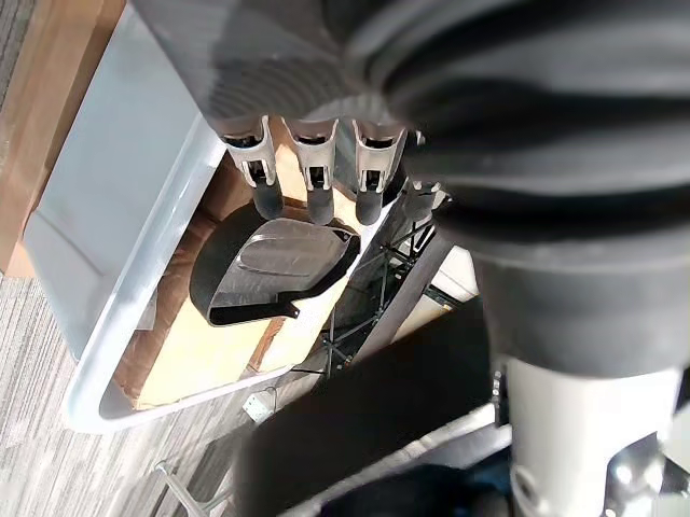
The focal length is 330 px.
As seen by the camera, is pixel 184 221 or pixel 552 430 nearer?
pixel 552 430

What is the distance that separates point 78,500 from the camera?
1.121m

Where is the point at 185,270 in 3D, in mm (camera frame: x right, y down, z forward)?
(-151, 2, 292)

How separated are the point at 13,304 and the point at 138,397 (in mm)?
576

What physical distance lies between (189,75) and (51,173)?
0.429m

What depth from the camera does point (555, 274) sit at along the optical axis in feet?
0.171

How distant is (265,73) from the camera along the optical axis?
2.93 inches

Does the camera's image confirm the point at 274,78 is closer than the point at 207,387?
Yes

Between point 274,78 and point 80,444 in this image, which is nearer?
point 274,78

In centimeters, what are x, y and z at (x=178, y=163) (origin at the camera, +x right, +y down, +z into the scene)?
(-14.2, -8.5, 26.3)

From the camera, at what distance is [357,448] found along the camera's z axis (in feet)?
0.373

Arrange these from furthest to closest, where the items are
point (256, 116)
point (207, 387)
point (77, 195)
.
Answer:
point (207, 387) → point (77, 195) → point (256, 116)

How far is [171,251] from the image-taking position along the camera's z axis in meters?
0.278

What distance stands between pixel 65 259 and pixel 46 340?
630mm

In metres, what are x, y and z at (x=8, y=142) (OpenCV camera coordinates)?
(-0.457, -0.166, 0.421)

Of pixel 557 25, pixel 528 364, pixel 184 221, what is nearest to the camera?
pixel 557 25

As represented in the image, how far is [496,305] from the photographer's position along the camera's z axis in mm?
63

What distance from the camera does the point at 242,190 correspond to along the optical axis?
0.279 metres

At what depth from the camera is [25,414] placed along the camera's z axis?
0.802m

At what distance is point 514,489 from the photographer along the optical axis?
8.4 centimetres

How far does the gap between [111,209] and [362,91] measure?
0.320 metres

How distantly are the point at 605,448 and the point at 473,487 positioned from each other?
0.056 metres

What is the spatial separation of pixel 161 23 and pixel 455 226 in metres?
0.069
